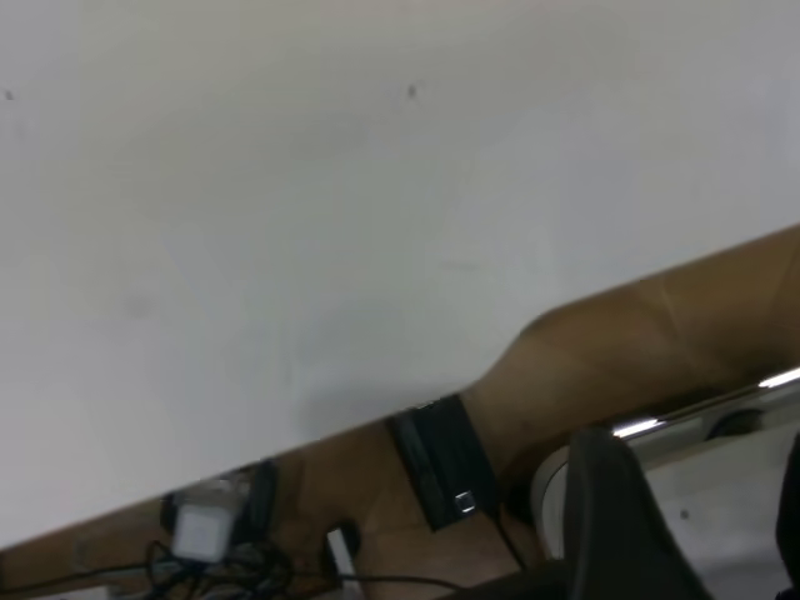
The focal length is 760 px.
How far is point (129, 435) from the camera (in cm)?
40.9
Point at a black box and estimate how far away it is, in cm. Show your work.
Position in the image: (436, 464)
Edge pixels: (412, 482), (484, 452)
Size in pixels = √((484 - 412)² + (482 - 452)²) = 78 px
Actual size ≈ 11.9 cm
Depth = focal length · actual size / size in pixels = 760 · 11.9 / 78 = 115.9 cm
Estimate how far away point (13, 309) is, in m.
0.412
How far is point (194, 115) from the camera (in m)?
0.417
